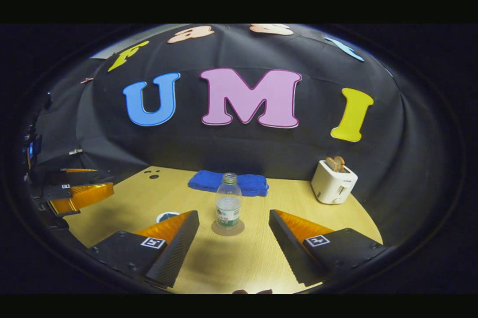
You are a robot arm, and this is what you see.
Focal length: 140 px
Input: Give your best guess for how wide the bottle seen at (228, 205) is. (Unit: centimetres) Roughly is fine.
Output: Around 6 cm, I'd say.
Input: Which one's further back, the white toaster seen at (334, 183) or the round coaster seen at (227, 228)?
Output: The white toaster is further away.
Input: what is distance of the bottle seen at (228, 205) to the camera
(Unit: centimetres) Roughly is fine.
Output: 31 cm from the camera.
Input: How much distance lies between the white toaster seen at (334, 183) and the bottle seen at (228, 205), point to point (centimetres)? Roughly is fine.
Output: Roughly 42 cm in a straight line.
